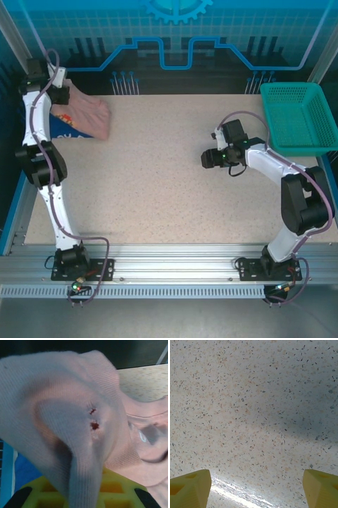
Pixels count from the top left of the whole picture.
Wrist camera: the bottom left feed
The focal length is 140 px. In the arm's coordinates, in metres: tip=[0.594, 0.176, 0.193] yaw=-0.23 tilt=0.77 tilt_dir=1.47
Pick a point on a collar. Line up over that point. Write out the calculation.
Collar: at (154, 458)
Where the gripper would land: (94, 465)
Gap right in the image ≈ 0.095 m
Gap up in the image ≈ 0.012 m
Image right, in the arm's axes = (cos(yaw), sin(yaw)) = (cos(-0.23), sin(-0.23)) = (0.974, -0.228)
Image up, in the arm's axes = (-sin(yaw), cos(yaw)) = (0.228, 0.974)
Move = gap right × image right + gap up × image up = 0.095 × (0.974, -0.228) + 0.012 × (0.228, 0.974) = (0.095, -0.010) m
Goal = tip + move = (0.594, 0.176) + (0.095, -0.010) = (0.689, 0.166) m
Distance to move = √(0.095² + (-0.010)²) = 0.096 m
Lined up to begin with (within 0.02 m)? 0.096 ≥ 0.02, so no
